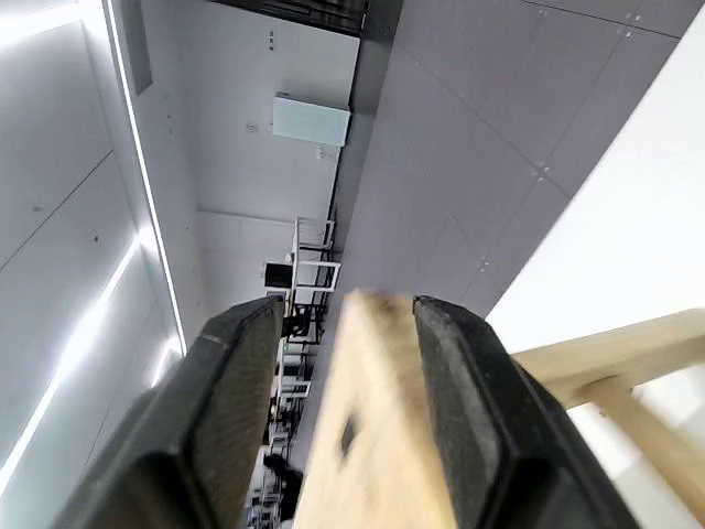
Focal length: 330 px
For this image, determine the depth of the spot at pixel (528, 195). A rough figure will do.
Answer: It's 1210 mm away.
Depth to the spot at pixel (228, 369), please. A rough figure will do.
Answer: 69 mm, roughly.
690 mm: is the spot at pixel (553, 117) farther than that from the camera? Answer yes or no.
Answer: Yes
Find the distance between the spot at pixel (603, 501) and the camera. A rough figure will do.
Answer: Its depth is about 70 mm.
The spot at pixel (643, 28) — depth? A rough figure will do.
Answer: That's 852 mm.
